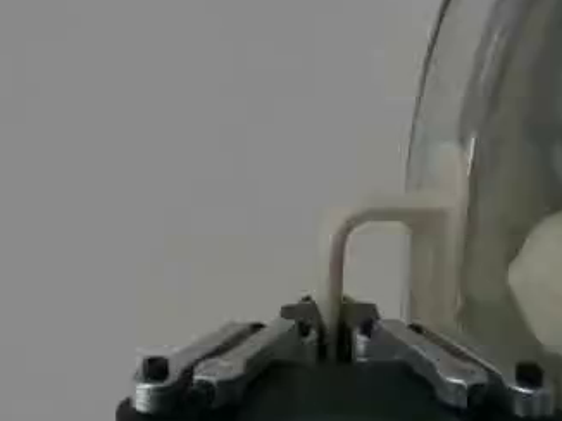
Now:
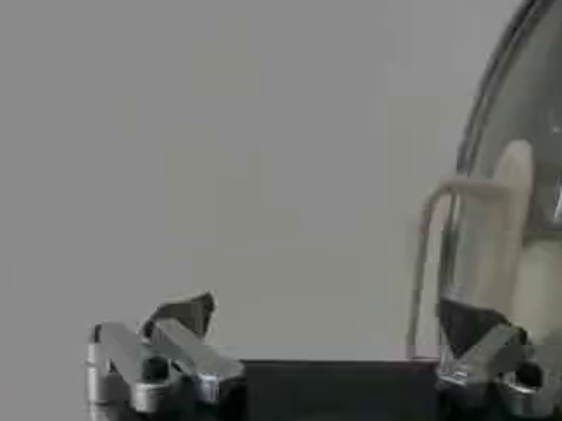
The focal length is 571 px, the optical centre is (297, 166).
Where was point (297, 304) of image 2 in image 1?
[286, 281]
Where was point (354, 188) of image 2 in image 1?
[341, 152]
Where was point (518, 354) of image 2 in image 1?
on the gripper
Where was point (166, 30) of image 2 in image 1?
out of view
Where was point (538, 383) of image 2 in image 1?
on the gripper
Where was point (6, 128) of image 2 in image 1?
out of view
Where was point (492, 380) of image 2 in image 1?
on the gripper
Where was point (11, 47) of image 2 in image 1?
out of view
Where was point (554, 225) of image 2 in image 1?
out of view
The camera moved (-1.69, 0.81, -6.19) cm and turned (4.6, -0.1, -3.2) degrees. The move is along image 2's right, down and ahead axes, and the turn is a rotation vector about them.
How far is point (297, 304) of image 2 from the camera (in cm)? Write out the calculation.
Same point in image 1: (286, 281)
Lens distortion: small
Corrected for the turn = (286, 281) rotated by (-4.6, 0.1, 3.2) degrees = (279, 329)
Shift in y = 329 − 304 = 25 px
Pixels from centre = 329 − 166 = 163 px
Depth = (focal length × move down − pixels from centre × move ahead) / shift = (571 × 0.81 − 163 × (-6.19)) / 25 = (462.51 − (-1008.97)) / 25 = 1471.48 / 25 = 58.9 cm
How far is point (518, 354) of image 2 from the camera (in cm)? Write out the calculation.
Same point in image 1: it moves with the camera, so can't triangulate
Depth ≈ 14.4 cm
